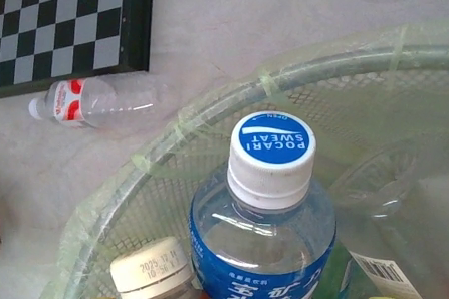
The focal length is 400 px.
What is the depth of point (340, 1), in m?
0.427
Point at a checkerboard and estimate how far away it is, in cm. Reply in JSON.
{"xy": [66, 18], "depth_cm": 54.9}
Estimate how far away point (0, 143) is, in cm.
64.2
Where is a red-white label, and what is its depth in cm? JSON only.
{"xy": [69, 92], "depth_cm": 49.8}
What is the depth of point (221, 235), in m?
0.155
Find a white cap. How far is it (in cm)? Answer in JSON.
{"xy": [272, 153], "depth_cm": 13.3}
